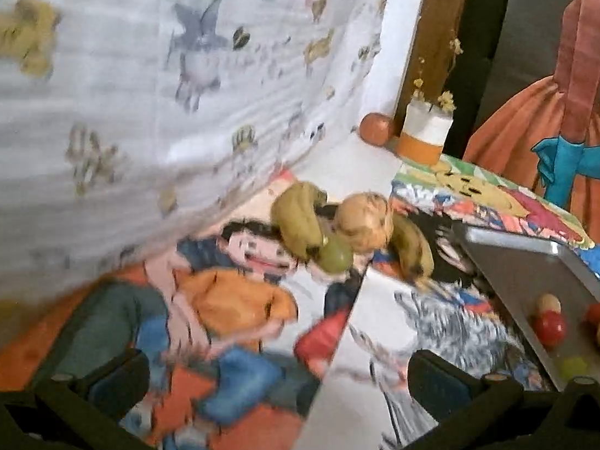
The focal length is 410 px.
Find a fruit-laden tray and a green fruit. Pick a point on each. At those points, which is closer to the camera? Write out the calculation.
Fruit-laden tray: pixel (522, 268), depth ≈ 39.7 cm
Green fruit: pixel (333, 258), depth ≈ 30.9 cm
Compare the depths: 30.9 < 39.7
Closer: green fruit
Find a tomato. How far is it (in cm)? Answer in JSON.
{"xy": [549, 325], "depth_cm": 27.4}
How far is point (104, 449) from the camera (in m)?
0.06
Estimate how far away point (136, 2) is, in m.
0.14
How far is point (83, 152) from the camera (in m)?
0.16
